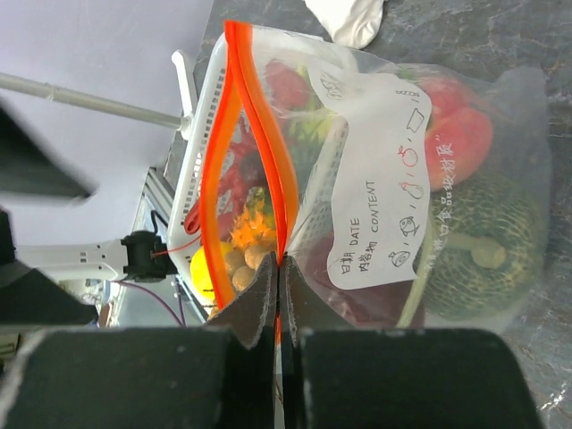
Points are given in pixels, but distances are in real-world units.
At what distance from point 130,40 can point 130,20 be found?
0.124 feet

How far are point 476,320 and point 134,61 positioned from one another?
77.5cm

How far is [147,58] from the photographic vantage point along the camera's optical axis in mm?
747

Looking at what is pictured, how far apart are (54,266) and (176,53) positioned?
0.492m

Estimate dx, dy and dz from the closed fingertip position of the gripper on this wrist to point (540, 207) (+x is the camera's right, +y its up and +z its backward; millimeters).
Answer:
(209, 27, -131)

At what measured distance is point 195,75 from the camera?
28.84 inches

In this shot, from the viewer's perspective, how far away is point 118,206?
0.896m

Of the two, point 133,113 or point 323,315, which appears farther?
point 133,113

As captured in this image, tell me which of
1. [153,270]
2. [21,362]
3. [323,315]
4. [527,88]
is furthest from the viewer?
[153,270]

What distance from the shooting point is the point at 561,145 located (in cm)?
28.2

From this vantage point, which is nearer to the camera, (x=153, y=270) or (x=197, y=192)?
(x=197, y=192)

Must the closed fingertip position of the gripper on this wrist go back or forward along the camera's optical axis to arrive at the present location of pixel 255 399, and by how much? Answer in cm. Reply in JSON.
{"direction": "back", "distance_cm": 9.2}

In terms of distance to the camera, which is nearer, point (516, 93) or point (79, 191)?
point (79, 191)

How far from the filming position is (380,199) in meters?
0.169

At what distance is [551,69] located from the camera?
0.288 meters

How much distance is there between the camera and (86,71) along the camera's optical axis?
69.6 cm

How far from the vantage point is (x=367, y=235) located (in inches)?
6.60

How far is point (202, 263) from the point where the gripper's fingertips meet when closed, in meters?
0.316

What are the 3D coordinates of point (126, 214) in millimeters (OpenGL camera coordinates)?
(-418, 1, -922)

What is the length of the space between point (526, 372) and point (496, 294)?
0.077 meters

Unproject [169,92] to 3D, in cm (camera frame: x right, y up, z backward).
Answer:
(-26.9, 28.7, -81.3)

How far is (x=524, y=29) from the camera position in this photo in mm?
303

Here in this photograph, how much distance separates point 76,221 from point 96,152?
0.186 metres

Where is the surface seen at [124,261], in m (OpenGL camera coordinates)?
(-0.262, -0.076, -0.571)

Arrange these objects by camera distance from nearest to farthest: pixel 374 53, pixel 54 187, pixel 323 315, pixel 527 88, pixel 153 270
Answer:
pixel 323 315 < pixel 54 187 < pixel 527 88 < pixel 374 53 < pixel 153 270

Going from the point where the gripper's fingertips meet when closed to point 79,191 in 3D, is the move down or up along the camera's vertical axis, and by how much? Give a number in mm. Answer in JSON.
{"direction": "up", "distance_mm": 32}

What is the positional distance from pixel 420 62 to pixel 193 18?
1.898ft
